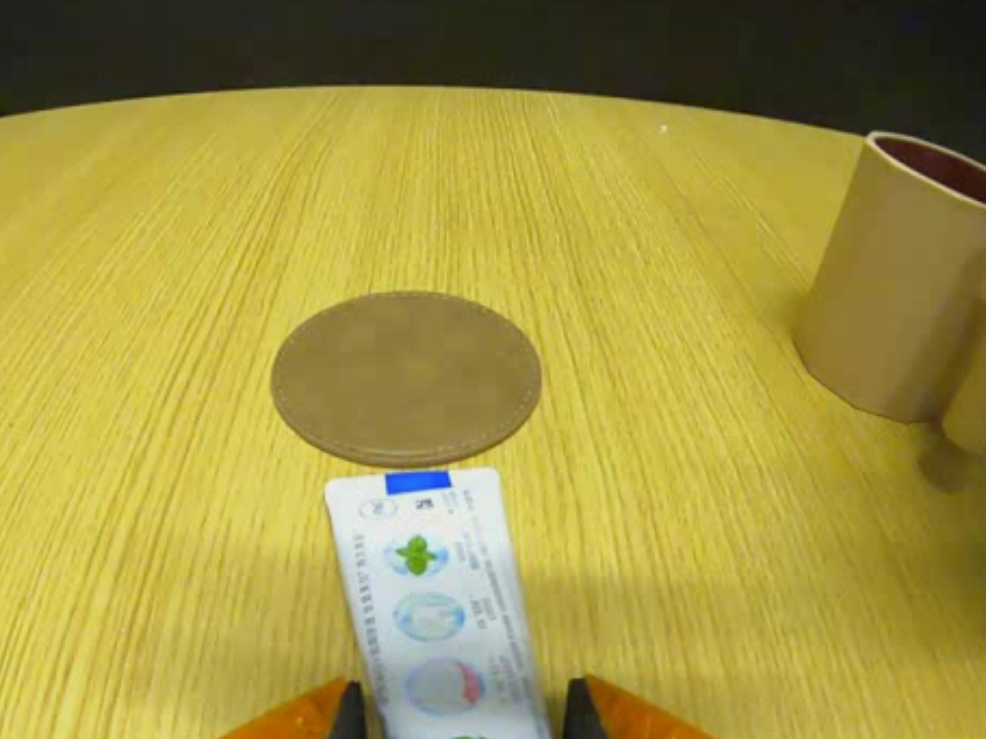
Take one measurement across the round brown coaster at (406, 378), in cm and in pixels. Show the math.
True size ≈ 9.0 cm
Edge pixels: (271, 379), (540, 379)
Size in the image = 540 − 271 = 269 px
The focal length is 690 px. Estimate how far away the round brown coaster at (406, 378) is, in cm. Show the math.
Depth = focal length × true size ÷ size in the image = 690 × 9.0 ÷ 269 = 23.1 cm
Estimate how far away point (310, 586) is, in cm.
16.8
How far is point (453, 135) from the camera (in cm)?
41.2
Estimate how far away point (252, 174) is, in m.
0.355
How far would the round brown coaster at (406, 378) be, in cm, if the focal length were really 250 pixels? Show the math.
Depth = focal length × true size ÷ size in the image = 250 × 9.0 ÷ 269 = 8.4 cm
